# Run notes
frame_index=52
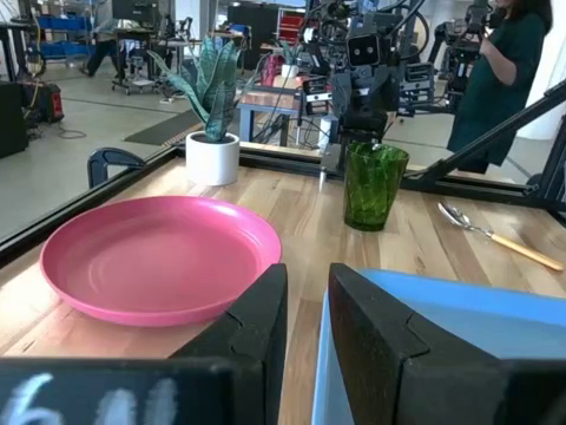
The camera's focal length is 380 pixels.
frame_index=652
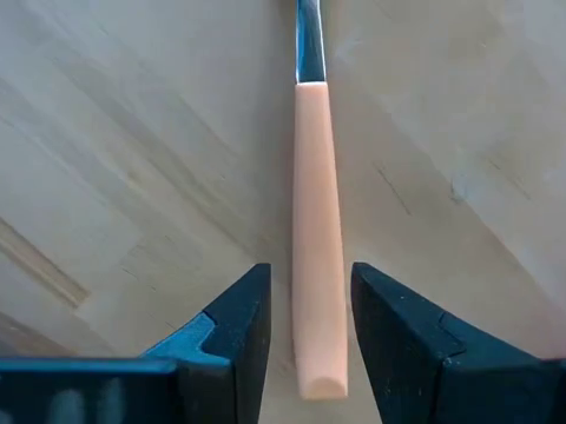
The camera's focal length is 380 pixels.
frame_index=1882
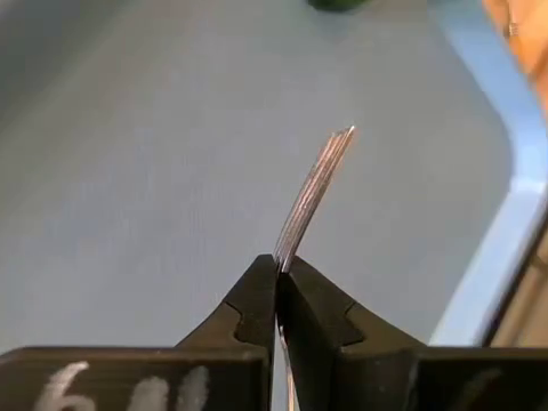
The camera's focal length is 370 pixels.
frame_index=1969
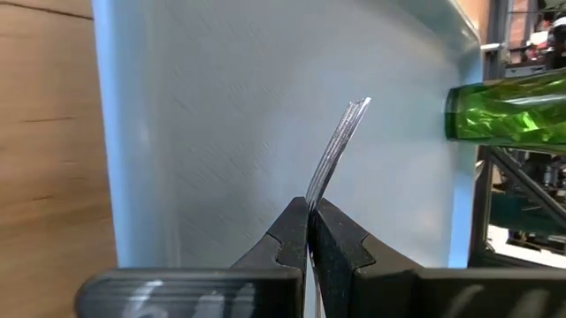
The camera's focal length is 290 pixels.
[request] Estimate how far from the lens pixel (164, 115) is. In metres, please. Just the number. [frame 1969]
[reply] 0.088
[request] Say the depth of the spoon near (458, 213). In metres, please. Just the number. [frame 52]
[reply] 0.637
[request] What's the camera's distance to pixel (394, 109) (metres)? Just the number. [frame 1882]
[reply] 0.267
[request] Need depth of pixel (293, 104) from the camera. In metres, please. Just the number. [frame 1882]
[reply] 0.229
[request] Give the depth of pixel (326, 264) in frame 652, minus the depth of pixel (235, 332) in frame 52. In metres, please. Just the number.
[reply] 0.063
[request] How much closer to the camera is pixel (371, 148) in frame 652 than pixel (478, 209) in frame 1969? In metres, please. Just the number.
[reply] 0.448
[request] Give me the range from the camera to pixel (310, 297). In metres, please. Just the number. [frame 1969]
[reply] 0.159
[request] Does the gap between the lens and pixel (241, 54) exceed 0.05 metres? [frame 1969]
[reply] Yes
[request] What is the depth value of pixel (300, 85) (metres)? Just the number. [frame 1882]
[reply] 0.231
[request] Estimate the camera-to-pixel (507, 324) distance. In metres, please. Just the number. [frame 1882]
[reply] 0.342
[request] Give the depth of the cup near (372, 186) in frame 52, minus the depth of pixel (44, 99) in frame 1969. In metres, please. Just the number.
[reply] 0.464
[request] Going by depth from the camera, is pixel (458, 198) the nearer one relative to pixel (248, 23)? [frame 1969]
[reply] No
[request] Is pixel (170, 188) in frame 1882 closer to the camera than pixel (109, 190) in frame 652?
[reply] No
